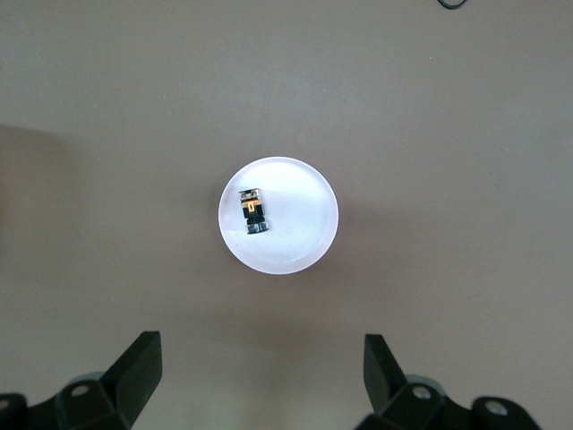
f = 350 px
To touch the white plate located at [297, 197], the robot must shift its gripper 3cm to the right, 5cm up and 38cm forward.
